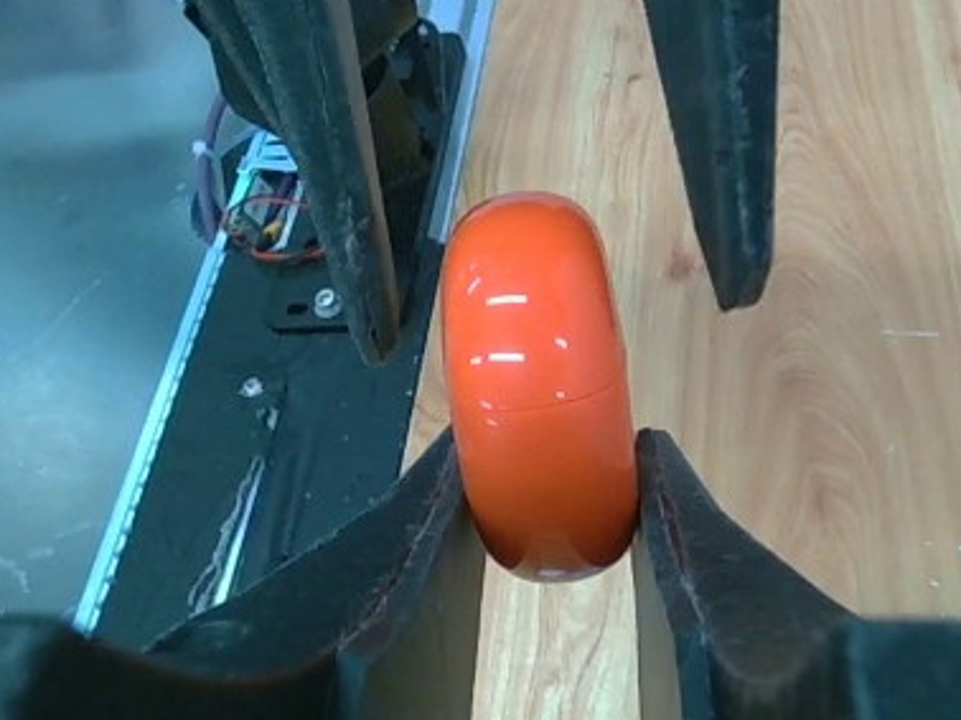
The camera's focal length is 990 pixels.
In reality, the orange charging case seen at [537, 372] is 2.0 cm wide.
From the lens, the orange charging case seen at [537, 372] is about 10.5 cm away.
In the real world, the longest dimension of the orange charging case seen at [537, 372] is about 4.5 cm.
